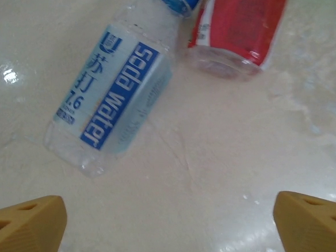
<question>So how far away from us is pixel (308, 7) in this picture? A rough figure will do.</question>
<answer>About 0.20 m from the camera.</answer>
<question>What distance separates pixel (308, 7) from the red-labelled bottle @ (242, 24)? A rough figure will do.</question>
<answer>Straight line: 0.10 m.</answer>
<question>How much greater is the camera distance to the counter @ (225, 157) than to the red-labelled bottle @ (242, 24)? A rough figure will do.</question>
<answer>The gap is 0.06 m.</answer>
<question>For pixel (78, 233) and pixel (225, 14), whose distance to the camera is larger?</question>
<answer>The farther one is pixel (78, 233).</answer>
